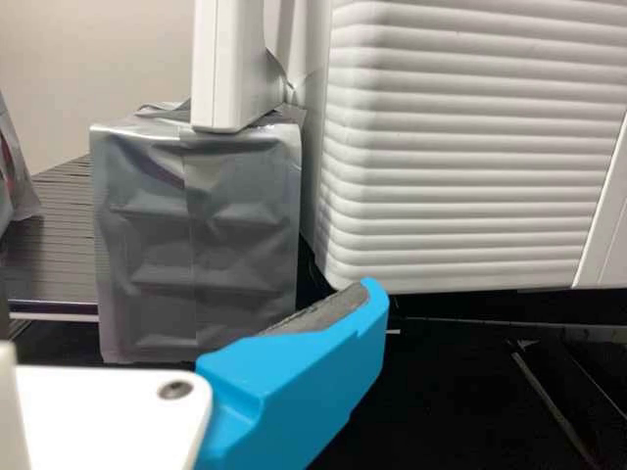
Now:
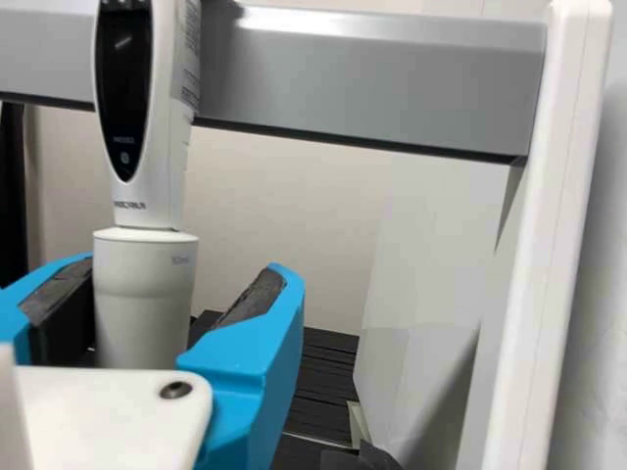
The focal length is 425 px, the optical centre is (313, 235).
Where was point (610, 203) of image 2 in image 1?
out of view
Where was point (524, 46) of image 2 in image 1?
out of view
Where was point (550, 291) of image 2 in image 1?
out of view
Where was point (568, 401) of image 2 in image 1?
out of view
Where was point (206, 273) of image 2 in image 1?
hidden
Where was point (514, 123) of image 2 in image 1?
out of view
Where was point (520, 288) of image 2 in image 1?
out of view
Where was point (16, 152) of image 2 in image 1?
out of view
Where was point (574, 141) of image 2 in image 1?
out of view
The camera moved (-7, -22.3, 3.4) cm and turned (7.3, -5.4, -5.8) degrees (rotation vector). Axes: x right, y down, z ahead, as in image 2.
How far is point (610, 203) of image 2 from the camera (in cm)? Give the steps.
Match in image 1: out of view, so can't triangulate
Depth ~ 17.2 cm
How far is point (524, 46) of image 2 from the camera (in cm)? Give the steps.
Match in image 1: out of view, so can't triangulate
Depth ~ 15.7 cm
